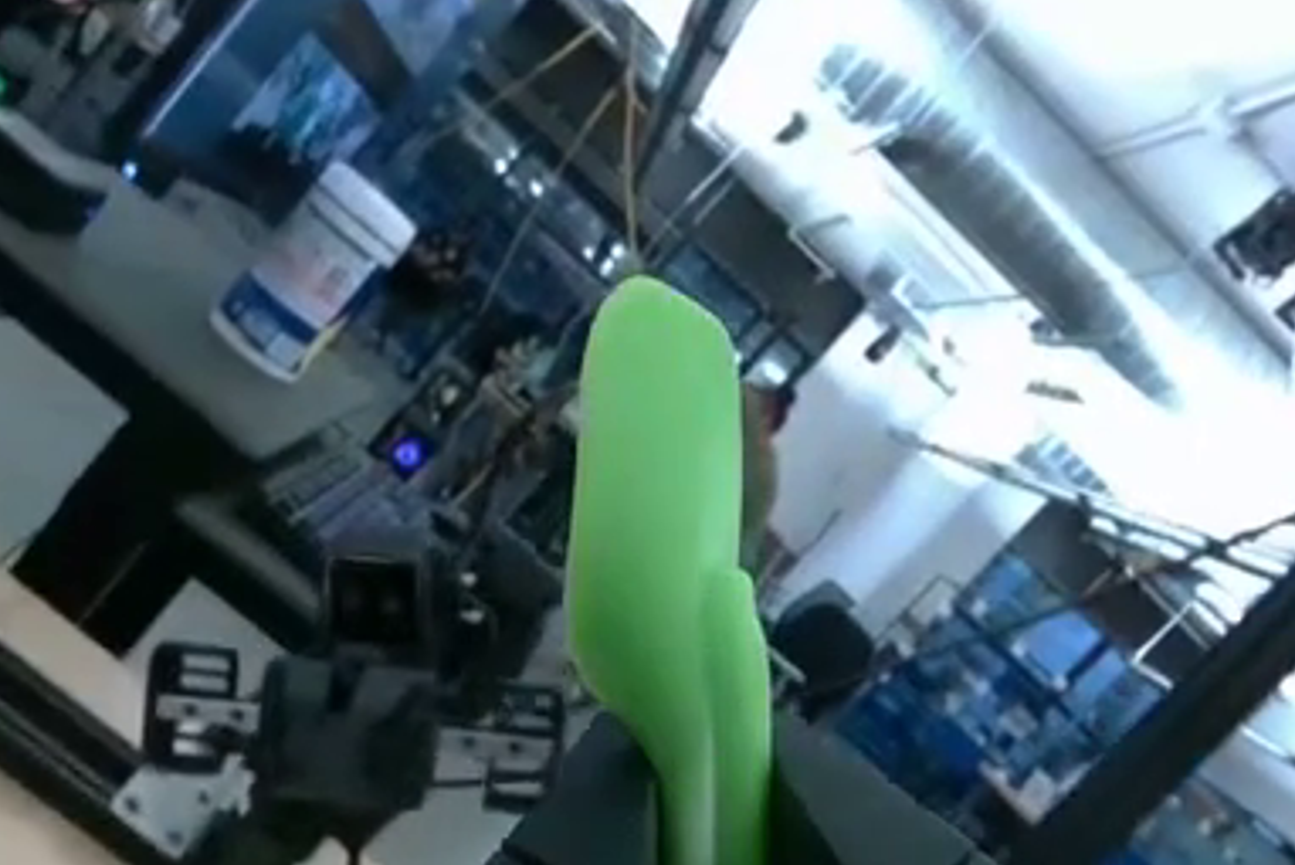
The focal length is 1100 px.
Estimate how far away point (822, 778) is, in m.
0.09
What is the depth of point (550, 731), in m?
0.48
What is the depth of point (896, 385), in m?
4.87
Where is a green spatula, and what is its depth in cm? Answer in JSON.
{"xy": [662, 636], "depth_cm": 9.4}
